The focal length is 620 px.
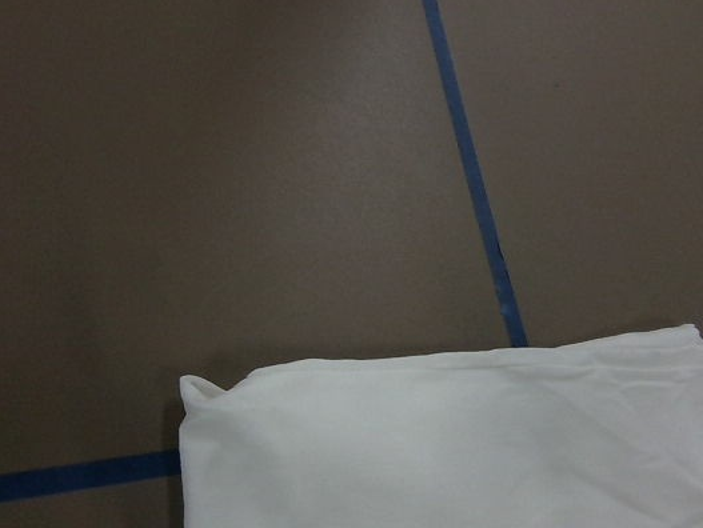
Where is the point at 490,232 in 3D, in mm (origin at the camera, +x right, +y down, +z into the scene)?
(75, -17, 337)

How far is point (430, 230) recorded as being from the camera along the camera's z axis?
1.072ft

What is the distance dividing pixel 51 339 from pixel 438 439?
0.175 m

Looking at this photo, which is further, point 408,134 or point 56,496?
point 408,134

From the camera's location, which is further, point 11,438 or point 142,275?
point 142,275

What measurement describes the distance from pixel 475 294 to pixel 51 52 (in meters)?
0.242

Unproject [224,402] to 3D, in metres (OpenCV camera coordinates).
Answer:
(-0.054, 0.058, 0.260)

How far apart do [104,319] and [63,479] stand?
0.066 metres

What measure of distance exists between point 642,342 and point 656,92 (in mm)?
177

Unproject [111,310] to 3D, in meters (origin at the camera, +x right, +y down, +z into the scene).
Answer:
(-0.104, 0.020, 0.267)

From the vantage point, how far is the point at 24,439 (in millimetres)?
241

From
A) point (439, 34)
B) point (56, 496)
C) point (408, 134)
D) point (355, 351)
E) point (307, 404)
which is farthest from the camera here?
point (439, 34)

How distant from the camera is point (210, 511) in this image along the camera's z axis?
0.811 feet

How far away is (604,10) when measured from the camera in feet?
1.400

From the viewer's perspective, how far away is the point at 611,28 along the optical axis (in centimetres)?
42.2

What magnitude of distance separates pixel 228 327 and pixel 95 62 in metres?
0.149

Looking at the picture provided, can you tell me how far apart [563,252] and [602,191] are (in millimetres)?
53

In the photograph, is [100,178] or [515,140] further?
[515,140]

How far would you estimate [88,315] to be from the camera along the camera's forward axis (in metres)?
0.264

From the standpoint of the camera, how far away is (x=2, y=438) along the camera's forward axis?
0.782 feet

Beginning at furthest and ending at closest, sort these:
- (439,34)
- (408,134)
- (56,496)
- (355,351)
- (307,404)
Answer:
1. (439,34)
2. (408,134)
3. (355,351)
4. (307,404)
5. (56,496)

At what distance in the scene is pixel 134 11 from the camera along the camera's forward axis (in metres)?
0.321

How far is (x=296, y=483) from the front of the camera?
0.258 m
